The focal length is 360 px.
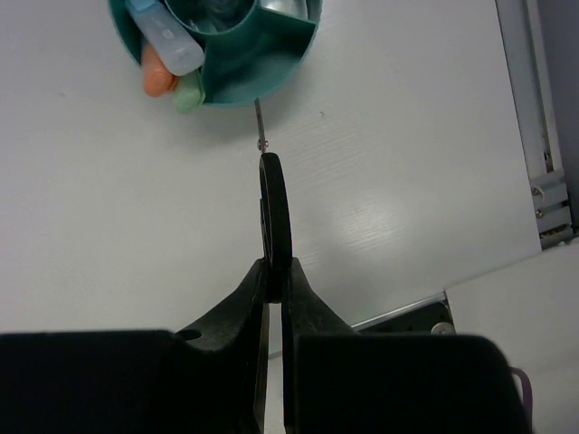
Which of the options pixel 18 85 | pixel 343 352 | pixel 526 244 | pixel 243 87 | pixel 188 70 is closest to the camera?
pixel 343 352

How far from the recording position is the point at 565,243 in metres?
0.425

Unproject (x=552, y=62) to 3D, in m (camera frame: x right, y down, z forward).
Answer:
(0.280, -0.168, 0.379)

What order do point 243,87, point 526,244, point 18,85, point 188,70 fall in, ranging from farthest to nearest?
point 526,244 > point 18,85 > point 243,87 > point 188,70

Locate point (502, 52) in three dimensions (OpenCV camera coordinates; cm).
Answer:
(21.6, -17.1, 36.1)

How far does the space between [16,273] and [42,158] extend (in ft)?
0.434

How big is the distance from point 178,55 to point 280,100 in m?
0.163

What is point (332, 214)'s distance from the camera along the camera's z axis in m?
0.394

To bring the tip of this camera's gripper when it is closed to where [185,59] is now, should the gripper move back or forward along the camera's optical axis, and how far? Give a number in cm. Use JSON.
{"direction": "forward", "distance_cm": 5.7}

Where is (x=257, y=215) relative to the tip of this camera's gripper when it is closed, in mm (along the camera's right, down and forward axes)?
(-31, -24, 239)

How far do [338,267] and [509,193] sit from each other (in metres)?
0.211

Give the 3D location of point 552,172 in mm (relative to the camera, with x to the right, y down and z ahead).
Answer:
(303, -55, 410)

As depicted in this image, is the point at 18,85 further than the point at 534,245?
No

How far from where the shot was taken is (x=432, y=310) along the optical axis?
1.422 feet

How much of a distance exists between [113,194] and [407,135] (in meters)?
0.314

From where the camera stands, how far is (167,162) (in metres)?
0.366

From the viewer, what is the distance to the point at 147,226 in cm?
38.2

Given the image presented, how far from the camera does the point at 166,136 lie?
0.359 m

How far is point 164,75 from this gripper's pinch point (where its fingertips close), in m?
0.156

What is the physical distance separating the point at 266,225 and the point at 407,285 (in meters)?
0.327

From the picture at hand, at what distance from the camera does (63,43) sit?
33.0 cm

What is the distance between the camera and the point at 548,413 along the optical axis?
1.584 ft

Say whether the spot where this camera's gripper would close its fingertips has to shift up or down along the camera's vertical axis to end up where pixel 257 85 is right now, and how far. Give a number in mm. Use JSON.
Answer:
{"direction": "up", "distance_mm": 130}

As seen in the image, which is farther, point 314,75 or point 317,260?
point 317,260

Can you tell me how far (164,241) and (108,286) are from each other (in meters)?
0.083

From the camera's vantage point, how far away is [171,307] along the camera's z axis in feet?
1.342

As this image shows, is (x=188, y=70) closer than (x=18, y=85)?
Yes
